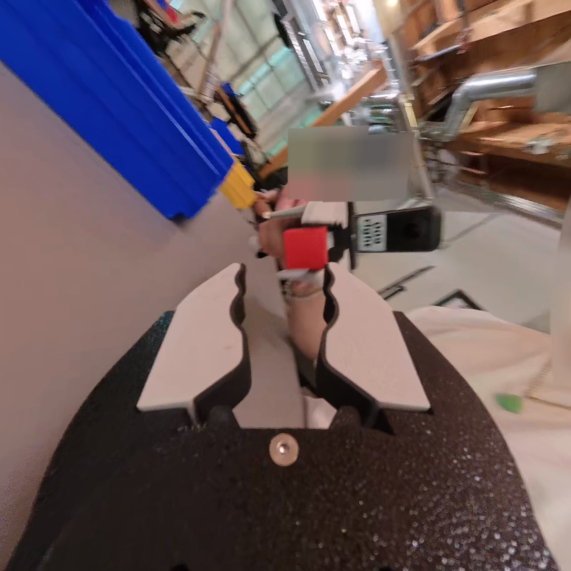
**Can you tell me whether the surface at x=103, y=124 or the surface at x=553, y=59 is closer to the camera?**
surface at x=103, y=124

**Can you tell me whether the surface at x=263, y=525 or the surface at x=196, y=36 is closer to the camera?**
surface at x=263, y=525

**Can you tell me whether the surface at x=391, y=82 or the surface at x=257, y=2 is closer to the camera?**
surface at x=391, y=82

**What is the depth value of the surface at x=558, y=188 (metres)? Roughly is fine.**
2.6

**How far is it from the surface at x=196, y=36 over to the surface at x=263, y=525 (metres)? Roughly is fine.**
6.5

